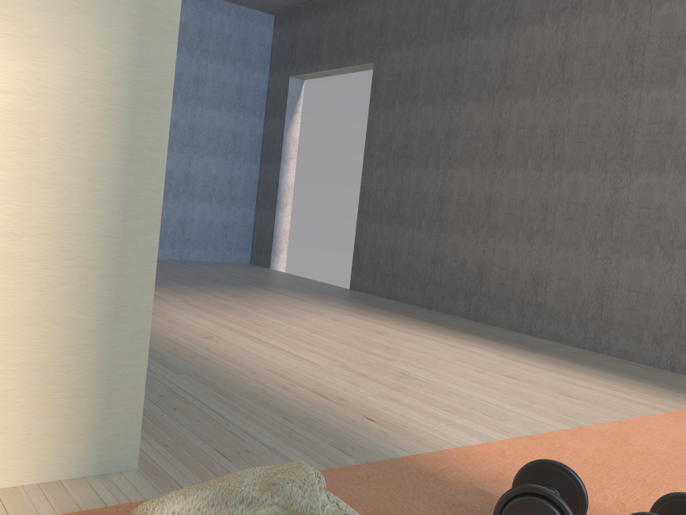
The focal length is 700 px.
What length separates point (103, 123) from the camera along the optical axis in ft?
5.41

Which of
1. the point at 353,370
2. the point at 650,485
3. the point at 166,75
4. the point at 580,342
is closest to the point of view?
the point at 166,75

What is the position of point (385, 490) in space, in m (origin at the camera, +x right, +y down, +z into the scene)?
(0.11, 0.60, 1.82)

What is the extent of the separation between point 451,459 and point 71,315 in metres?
1.17

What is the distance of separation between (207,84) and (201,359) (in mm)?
4929

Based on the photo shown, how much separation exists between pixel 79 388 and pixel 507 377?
2.20 metres

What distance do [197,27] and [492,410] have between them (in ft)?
19.0

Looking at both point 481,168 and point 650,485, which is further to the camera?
point 481,168

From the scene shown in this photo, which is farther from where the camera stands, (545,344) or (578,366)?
(545,344)

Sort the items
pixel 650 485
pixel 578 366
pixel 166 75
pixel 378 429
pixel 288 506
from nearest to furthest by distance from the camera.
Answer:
1. pixel 288 506
2. pixel 166 75
3. pixel 650 485
4. pixel 378 429
5. pixel 578 366

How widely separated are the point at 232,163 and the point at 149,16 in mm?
6029

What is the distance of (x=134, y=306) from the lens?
5.73ft

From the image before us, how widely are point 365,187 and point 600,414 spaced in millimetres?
3757

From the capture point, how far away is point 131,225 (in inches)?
67.6

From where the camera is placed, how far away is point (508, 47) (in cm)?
501

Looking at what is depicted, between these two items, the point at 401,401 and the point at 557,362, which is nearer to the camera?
the point at 401,401

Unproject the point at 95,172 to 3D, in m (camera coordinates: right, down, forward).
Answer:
(-0.58, -0.20, 1.65)

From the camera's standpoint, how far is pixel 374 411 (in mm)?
2541

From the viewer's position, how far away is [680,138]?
3966 mm

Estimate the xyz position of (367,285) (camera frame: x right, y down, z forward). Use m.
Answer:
(0.22, 0.24, 6.19)

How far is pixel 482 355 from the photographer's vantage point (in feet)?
12.6

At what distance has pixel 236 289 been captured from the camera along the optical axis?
5506 mm

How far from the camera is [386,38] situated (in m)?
6.14
